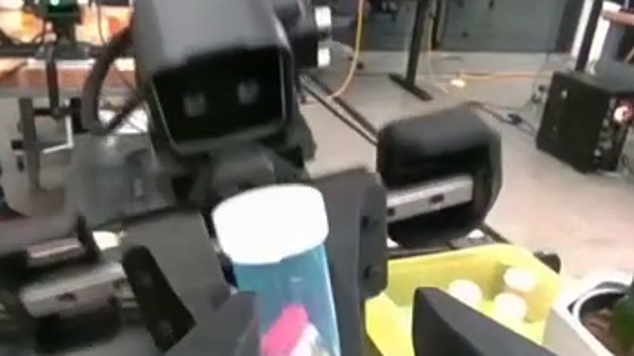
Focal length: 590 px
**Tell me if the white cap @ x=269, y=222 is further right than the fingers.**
no

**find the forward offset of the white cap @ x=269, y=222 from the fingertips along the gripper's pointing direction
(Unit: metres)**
0.028 metres

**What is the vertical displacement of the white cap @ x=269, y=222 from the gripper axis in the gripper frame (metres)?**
0.009 metres up

